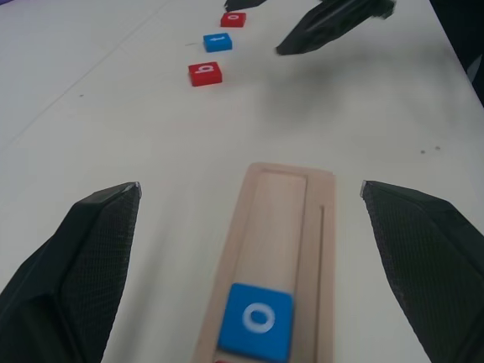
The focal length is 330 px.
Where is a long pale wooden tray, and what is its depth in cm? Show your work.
Pixel: (280, 245)
Opposite edges: (219, 262), (333, 264)
Size in the image = √((333 − 219)² + (264 − 262)²) = 114 px
Real size ≈ 6.6 cm
Distance from the camera = focal length × real size ÷ size in the image = 330 × 6.6 ÷ 114 = 19.1 cm
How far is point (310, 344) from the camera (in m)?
0.16
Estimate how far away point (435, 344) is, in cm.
7.0
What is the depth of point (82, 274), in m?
0.06
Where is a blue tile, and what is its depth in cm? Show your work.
Pixel: (257, 316)
Opposite edges: (223, 316), (291, 329)
Size in the image = √((291 − 223)² + (329 − 316)²) = 69 px
Real size ≈ 3.3 cm
Distance from the camera = focal length × real size ÷ size in the image = 330 × 3.3 ÷ 69 = 15.8 cm
